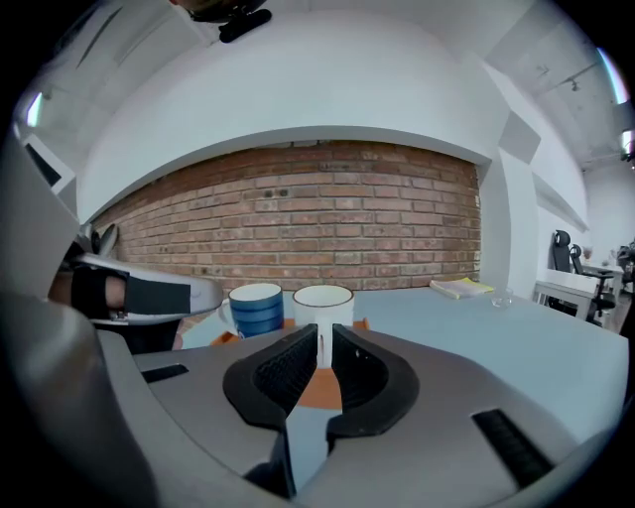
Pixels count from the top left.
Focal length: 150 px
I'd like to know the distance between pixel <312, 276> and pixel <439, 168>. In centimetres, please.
81.9 centimetres
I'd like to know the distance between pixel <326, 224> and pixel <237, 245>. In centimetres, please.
42.4 centimetres
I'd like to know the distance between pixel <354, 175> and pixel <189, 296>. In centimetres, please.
67.8 centimetres
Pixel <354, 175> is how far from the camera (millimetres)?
601 millimetres
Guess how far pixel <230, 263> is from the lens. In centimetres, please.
65.1 centimetres
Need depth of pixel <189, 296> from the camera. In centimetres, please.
7.7 centimetres
